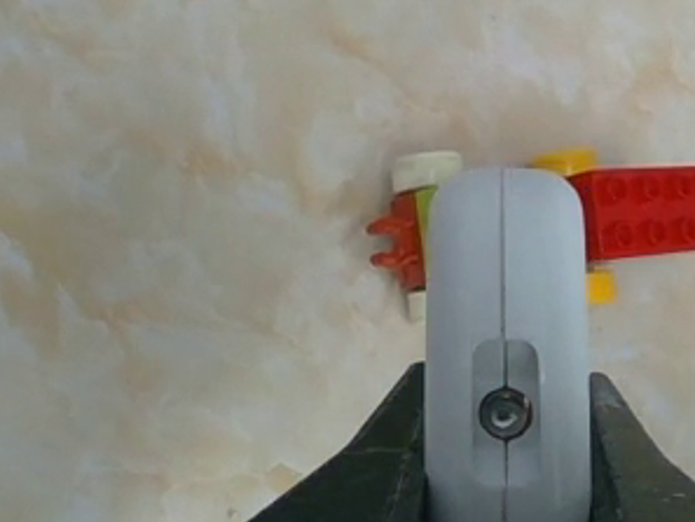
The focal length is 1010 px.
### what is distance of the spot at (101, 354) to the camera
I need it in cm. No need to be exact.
33

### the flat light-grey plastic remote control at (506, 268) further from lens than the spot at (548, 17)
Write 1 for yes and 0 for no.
0

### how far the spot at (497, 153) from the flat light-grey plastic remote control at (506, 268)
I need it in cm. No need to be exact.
31

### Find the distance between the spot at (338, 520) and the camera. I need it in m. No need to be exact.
0.09

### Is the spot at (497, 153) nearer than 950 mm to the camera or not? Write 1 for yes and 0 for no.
1

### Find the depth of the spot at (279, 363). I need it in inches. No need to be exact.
14

